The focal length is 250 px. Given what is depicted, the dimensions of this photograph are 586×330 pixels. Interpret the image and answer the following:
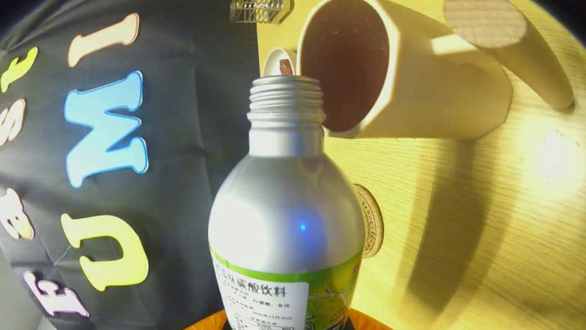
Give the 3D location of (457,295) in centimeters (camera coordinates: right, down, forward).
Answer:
(14.9, 12.2, 15.0)

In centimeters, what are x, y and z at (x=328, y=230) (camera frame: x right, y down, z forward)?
(1.1, 2.3, 7.4)

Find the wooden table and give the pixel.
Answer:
[536, 235]

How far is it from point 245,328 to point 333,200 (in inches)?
2.86

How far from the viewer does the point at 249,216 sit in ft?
0.24

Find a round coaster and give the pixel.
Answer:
(370,221)

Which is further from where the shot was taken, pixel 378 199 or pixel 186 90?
pixel 186 90

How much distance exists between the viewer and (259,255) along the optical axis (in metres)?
0.07

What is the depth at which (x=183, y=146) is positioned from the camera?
0.61 m

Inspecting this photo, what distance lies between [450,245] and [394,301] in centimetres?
11.6

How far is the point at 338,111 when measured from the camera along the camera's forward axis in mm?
132

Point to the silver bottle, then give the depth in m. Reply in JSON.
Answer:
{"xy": [285, 235], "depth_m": 0.071}

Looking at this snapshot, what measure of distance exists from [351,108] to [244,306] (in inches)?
4.95

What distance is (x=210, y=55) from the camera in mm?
618

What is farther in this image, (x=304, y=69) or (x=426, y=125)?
(x=304, y=69)

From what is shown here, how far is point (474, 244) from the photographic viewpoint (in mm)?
146

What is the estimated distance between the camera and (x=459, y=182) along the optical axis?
0.16 m

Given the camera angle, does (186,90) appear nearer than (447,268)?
No

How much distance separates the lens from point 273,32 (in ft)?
1.57

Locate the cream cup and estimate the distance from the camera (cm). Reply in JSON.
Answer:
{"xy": [401, 71], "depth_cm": 7.8}

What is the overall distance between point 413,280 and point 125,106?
2.515 ft
